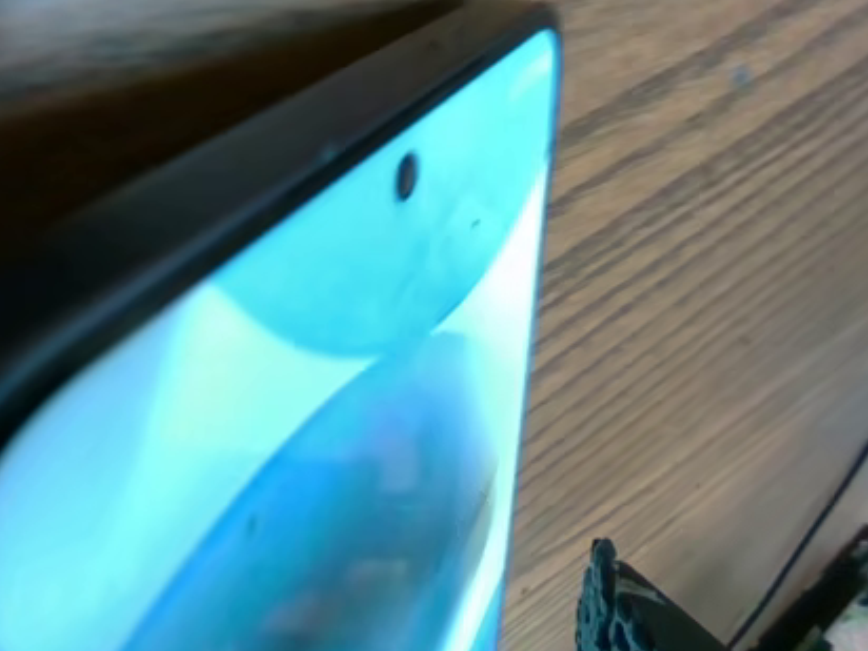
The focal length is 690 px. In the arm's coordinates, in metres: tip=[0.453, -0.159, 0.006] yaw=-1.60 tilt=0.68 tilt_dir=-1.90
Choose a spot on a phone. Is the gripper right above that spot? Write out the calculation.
Phone: pixel (207, 443)
Where the gripper would land: (359, 513)
Error right in the picture ≈ -0.024 m
Error up in the picture ≈ 0.043 m
Picture right, in the arm's axes = (cos(yaw), sin(yaw)) = (cos(-1.60), sin(-1.60)) = (-0.029, -1.000)
Picture up, in the arm's axes = (-sin(yaw), cos(yaw)) = (1.000, -0.029)
Move = error right × picture right + error up × picture up = -0.024 × (-0.029, -1.000) + 0.043 × (1.000, -0.029) = (0.044, 0.023) m
Target = tip + move = (0.453, -0.159) + (0.044, 0.023) = (0.497, -0.136) m
Distance to move = √(0.044² + 0.023²) = 0.050 m
Lined up (within 0.02 m)? 0.050 ≥ 0.02, so no
